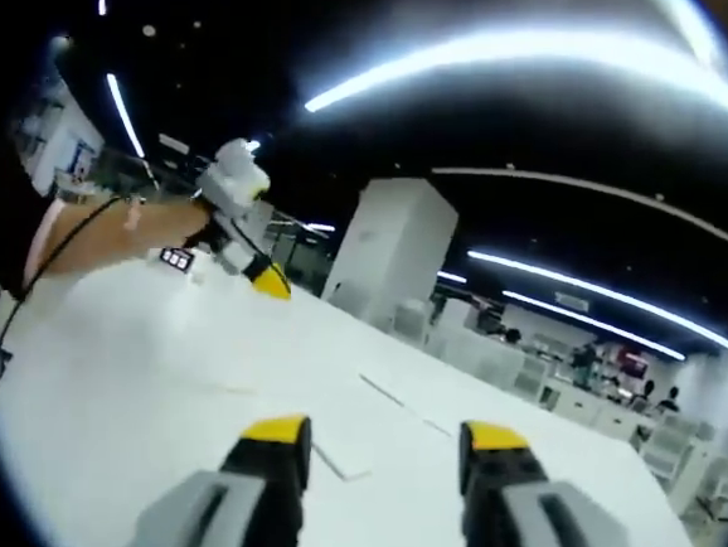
- what is distance of the spot at (x=184, y=208) to the camera
No need to be exact.
- About 242 millimetres
- What distance is the spot at (x=176, y=230) from the camera at? No need to be exact.
- About 241 millimetres
- I'd like to know the distance between the spot at (x=222, y=253) and the spot at (x=176, y=230). No need to be exact.
- About 64 millimetres
- Not the pixel distance, the real one: how far is the spot at (x=210, y=232) from the spot at (x=236, y=241)? No need to be exact.
- About 36 millimetres
